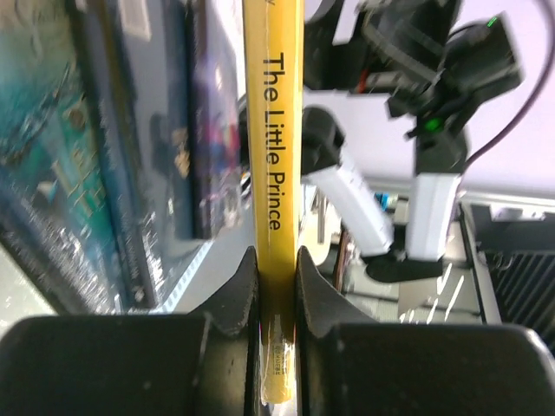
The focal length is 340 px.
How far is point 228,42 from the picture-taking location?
37.3 centimetres

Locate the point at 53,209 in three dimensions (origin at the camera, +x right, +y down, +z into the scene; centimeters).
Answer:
(-11.0, 0.0, 16.2)

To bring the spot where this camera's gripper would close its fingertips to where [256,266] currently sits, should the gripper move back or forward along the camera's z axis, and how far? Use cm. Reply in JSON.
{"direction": "back", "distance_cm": 3.1}

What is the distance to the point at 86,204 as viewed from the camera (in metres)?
0.18

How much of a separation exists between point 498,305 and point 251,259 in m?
5.97

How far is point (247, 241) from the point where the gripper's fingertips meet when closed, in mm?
452

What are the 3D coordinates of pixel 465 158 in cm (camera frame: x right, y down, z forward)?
(21.4, -6.0, 39.4)

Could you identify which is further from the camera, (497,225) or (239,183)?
(497,225)

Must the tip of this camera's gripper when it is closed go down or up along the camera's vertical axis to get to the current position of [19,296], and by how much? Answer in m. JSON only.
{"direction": "down", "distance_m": 0.023}

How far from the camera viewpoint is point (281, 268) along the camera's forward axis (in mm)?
114

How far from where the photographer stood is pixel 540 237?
843 mm

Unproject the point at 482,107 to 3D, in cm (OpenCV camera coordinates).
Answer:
(39.7, -20.4, 66.8)

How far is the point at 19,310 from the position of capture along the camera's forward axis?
0.531ft

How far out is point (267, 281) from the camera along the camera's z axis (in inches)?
4.58

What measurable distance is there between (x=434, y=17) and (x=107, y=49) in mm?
232

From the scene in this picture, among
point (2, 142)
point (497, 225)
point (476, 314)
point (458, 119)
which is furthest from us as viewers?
point (476, 314)

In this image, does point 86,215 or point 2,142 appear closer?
point 2,142

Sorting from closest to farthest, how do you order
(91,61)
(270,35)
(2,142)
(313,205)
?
(270,35)
(2,142)
(91,61)
(313,205)

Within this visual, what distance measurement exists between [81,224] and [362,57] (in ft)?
0.86

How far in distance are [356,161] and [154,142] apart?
0.65 meters

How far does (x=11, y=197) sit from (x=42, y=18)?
0.09 meters

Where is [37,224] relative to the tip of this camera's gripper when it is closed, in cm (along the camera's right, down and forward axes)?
(-11.1, -1.2, 0.5)

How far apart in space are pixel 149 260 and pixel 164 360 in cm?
19.8

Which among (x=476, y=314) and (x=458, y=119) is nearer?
(x=458, y=119)

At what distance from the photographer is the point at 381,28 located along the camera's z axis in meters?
0.21

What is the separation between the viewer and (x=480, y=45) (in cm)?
31.3

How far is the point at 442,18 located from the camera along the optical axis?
256 mm
